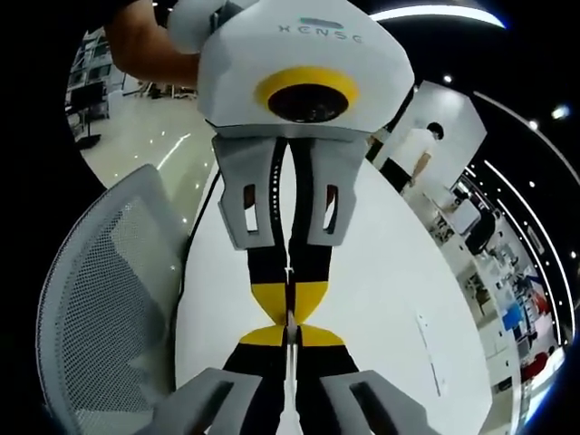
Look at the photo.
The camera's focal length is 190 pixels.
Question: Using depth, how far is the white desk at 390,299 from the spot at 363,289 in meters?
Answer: 0.090

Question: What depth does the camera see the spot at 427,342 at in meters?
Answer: 0.357

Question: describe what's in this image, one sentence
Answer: A fisheye view over a white table in a bright lab or office, with a grey gripper at the bottom meeting the tips of another white and grey gripper marked XENSE, a mesh panel like a chair back on the left, and a person in a white top in the background.

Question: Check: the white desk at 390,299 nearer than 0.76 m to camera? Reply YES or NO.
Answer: YES

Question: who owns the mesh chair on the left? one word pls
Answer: Unknown

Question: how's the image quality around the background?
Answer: Soft, with strong fisheye distortion

